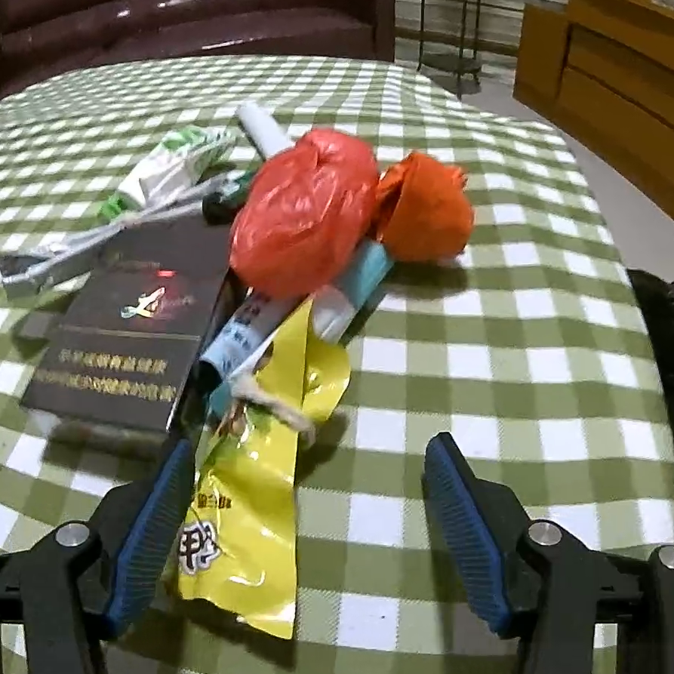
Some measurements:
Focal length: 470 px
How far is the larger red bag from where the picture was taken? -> 0.130 meters
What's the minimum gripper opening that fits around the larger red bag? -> 0.038 meters
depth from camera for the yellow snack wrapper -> 0.097 meters
